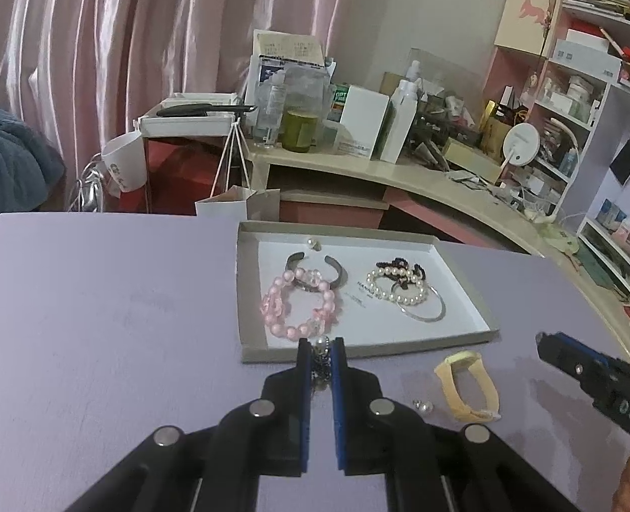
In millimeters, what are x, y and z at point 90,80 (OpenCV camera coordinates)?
(-708, -567, 662)

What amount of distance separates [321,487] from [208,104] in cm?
74.1

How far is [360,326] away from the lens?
316 millimetres

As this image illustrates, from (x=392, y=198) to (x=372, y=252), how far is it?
1.434ft

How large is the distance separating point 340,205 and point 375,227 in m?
0.14

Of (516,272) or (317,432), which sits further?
(516,272)

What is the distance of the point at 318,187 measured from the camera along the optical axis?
80.0cm

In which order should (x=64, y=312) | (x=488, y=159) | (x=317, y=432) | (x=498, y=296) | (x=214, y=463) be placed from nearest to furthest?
(x=214, y=463) → (x=317, y=432) → (x=64, y=312) → (x=498, y=296) → (x=488, y=159)

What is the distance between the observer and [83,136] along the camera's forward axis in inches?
29.99

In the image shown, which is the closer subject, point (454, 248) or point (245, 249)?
point (245, 249)

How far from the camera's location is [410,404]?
250 millimetres

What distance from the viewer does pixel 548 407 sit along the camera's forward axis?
261 millimetres

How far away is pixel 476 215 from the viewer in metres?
0.72

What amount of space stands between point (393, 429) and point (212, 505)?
46 mm

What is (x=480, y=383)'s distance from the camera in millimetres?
265

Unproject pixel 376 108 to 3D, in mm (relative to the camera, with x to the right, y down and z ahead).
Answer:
(157, -385, 728)

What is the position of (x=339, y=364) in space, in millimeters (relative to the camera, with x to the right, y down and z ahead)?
(8, 36, 98)

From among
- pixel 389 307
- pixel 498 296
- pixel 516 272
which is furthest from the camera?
pixel 516 272

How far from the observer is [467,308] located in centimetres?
37.3

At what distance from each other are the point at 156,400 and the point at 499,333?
1.318 feet

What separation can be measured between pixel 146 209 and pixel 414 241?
0.60 m

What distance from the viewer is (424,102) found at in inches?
36.16

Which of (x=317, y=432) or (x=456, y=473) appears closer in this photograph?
(x=456, y=473)
